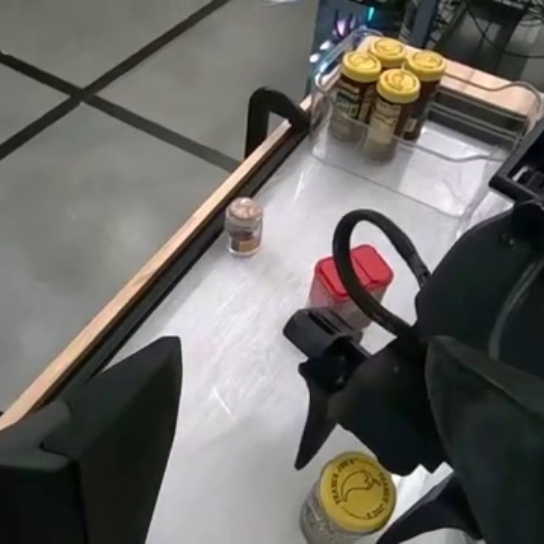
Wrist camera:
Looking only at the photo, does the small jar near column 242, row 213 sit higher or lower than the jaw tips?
In the photo, the small jar near column 242, row 213 appears higher than the jaw tips.

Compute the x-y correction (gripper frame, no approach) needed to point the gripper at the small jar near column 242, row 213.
It's 35 mm left and 59 mm down.

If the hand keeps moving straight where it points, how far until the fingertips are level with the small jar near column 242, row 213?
About 410 mm.

